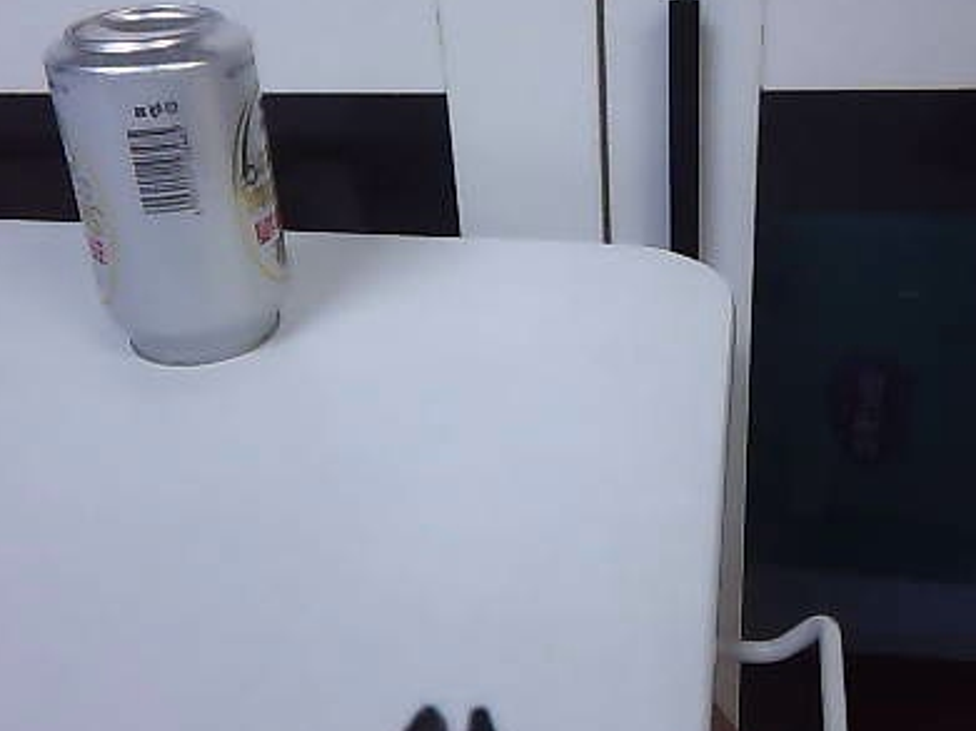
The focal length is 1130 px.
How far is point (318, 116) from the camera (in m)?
0.538
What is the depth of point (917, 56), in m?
0.487
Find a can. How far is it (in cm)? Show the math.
Position in the image: (153, 83)
Edges: (138, 5), (209, 360)
Span in pixels = sqrt((209 - 138)**2 + (360 - 5)**2) = 362 px
Actual span ~ 12.3 cm
Distance from the camera = focal length * actual span / span in pixels = 1130 * 12.3 / 362 = 38.4 cm
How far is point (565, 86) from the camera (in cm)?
51.3
